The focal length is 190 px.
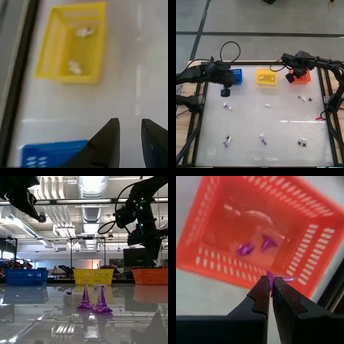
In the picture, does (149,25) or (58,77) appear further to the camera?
(149,25)

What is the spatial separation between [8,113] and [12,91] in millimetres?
46

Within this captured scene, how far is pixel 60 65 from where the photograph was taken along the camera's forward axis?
1.317 feet

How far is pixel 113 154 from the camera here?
0.066 meters

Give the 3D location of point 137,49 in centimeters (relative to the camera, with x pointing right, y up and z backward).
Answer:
(10.2, 6.5, -36.0)

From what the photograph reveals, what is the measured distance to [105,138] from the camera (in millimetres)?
78

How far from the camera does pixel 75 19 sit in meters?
0.407

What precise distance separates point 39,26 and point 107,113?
271mm

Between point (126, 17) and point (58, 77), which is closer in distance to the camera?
point (58, 77)

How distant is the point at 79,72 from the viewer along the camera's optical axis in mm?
374

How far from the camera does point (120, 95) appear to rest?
34.0 cm

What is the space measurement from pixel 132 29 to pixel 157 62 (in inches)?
3.57

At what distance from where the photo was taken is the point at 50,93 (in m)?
0.396

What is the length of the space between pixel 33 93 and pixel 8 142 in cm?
10.3

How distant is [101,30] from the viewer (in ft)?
1.106

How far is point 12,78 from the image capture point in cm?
43.3

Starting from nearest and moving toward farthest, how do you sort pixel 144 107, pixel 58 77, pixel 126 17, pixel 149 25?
pixel 144 107, pixel 58 77, pixel 149 25, pixel 126 17

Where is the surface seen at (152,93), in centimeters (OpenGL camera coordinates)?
(11.7, -1.7, -31.9)

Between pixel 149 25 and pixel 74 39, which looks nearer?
pixel 149 25

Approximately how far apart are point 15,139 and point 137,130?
23.2 centimetres

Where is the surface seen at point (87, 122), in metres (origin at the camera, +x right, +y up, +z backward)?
(0.007, -0.068, -0.346)

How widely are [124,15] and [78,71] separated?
15.1 centimetres

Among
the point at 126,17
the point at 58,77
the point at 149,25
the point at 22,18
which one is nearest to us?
the point at 58,77
